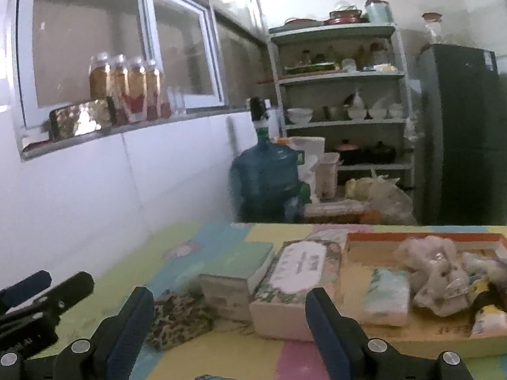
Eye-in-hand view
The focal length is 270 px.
The 3D distance between the leopard-print cloth @ (x=182, y=318) and the box @ (x=231, y=279) comes to 3.3 inches.
The longest side of the box @ (x=231, y=279) is approximately 4.1 inches.
Out of the shallow orange tray and the leopard-print cloth @ (x=182, y=318), closest to the camera is the shallow orange tray.
